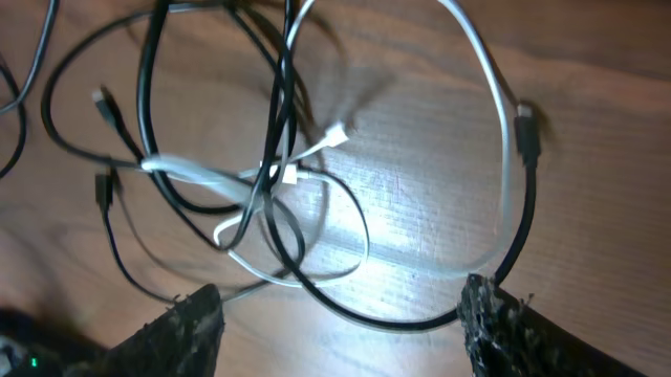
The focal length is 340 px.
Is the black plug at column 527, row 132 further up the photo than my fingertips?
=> yes
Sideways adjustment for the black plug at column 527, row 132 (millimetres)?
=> 103 mm right
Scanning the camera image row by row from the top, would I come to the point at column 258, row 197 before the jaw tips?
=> yes
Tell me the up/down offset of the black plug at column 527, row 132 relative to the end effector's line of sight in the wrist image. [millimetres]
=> 23 mm up
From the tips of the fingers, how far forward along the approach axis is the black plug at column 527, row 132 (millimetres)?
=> 105 mm
